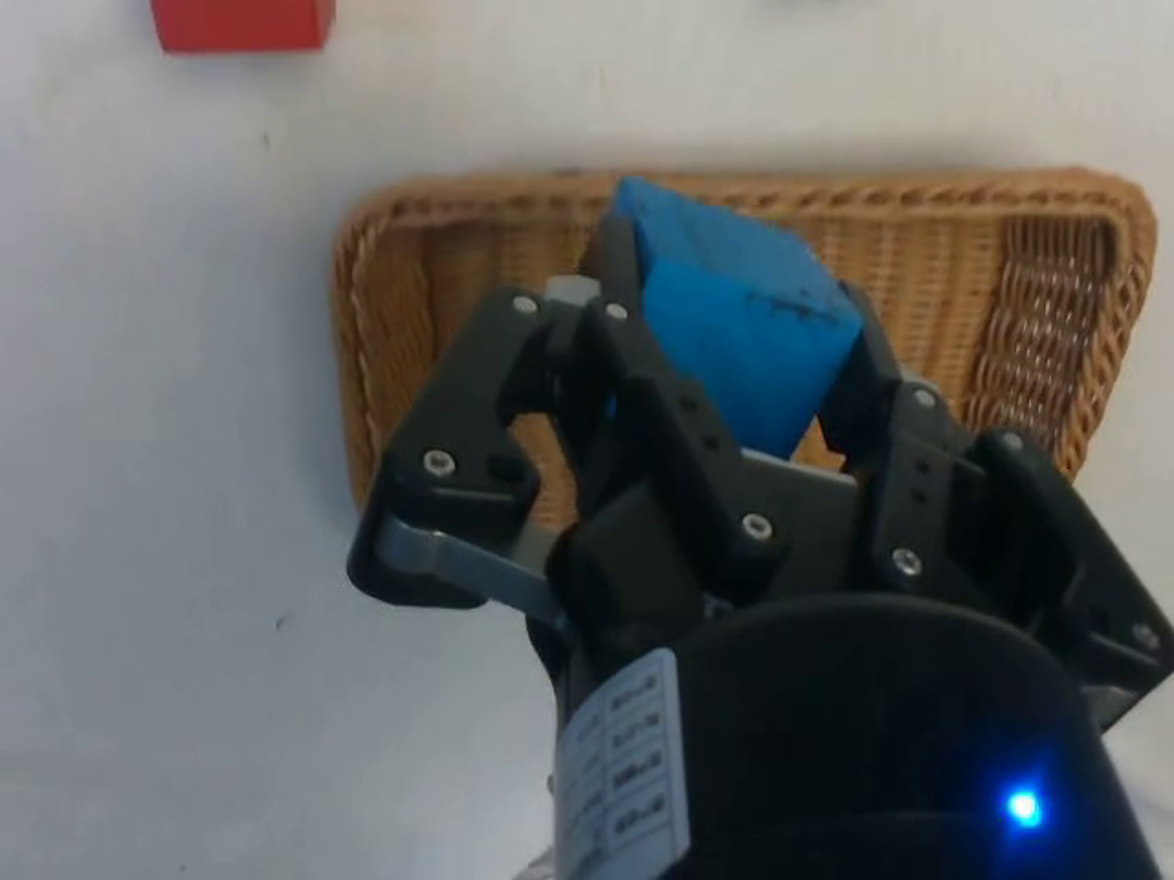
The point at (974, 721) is 14 inches above the table.
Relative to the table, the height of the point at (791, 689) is 13 inches.
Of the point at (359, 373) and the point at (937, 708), the point at (937, 708) is higher.
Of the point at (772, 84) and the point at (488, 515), the point at (772, 84) is lower.
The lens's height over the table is 16 inches.
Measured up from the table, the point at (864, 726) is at 14 inches.
